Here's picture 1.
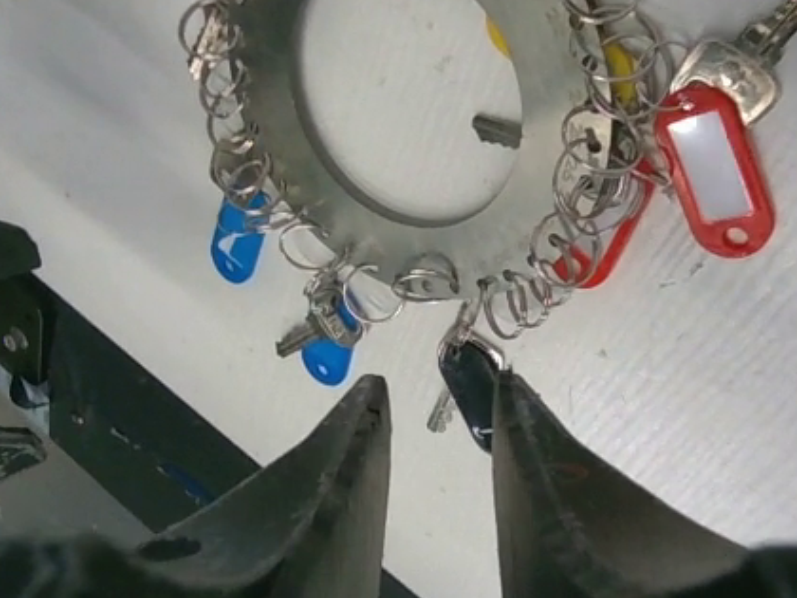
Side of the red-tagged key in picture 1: right.
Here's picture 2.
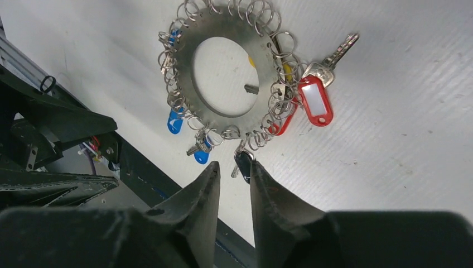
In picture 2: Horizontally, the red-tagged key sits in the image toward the right.
